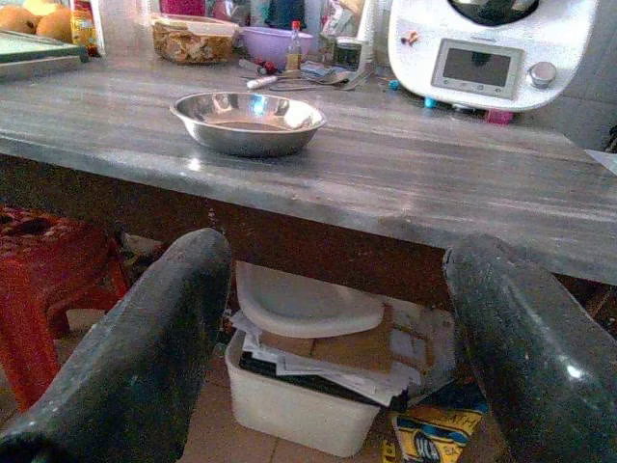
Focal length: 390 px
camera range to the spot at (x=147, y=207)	345mm
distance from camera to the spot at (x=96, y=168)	309mm
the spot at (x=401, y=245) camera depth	298mm
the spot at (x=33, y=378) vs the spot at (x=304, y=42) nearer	the spot at (x=33, y=378)
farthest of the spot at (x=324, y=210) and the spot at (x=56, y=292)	the spot at (x=56, y=292)
